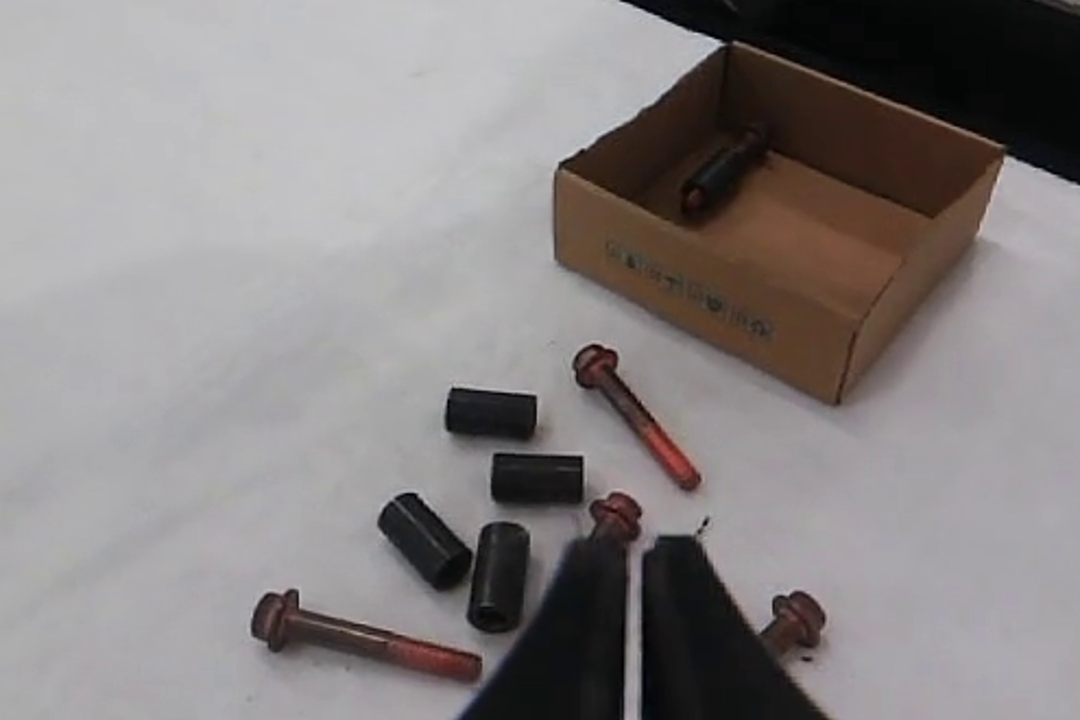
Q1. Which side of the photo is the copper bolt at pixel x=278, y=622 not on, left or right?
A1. right

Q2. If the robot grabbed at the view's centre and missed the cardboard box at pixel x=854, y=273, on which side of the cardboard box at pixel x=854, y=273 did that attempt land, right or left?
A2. left

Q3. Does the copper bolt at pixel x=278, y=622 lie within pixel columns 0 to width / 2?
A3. yes

